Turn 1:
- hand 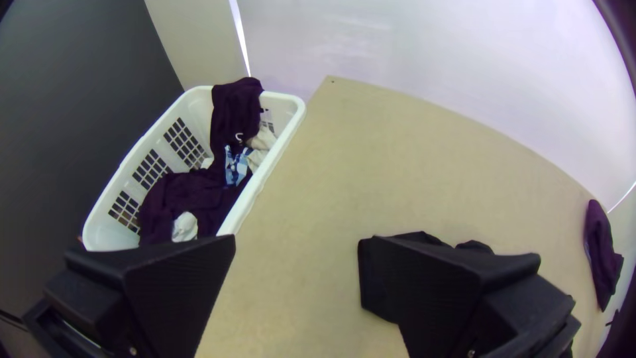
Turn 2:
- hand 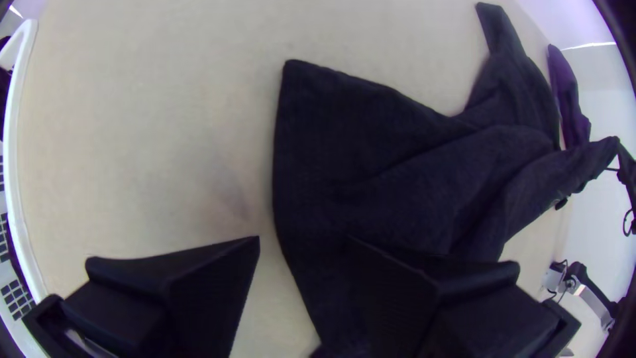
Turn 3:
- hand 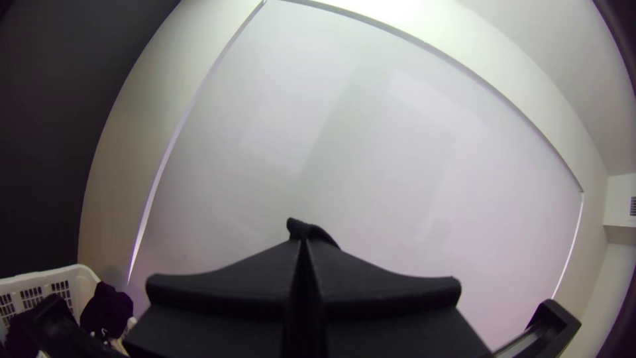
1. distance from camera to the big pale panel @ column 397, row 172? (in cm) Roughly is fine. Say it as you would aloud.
sixty-four centimetres
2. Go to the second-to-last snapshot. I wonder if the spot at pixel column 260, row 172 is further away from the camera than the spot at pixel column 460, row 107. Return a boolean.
false
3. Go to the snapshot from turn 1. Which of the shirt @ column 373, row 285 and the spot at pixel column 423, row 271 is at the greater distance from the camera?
the shirt @ column 373, row 285
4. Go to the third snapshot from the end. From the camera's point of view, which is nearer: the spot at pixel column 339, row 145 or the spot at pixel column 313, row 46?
the spot at pixel column 339, row 145
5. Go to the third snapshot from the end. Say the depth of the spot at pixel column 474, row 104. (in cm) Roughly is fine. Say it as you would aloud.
fifty centimetres
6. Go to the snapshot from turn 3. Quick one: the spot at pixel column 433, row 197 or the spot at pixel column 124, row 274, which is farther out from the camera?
the spot at pixel column 124, row 274
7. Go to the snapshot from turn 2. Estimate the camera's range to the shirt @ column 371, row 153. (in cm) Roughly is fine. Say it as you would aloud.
thirteen centimetres
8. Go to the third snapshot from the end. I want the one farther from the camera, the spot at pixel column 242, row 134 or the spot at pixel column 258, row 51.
the spot at pixel column 258, row 51
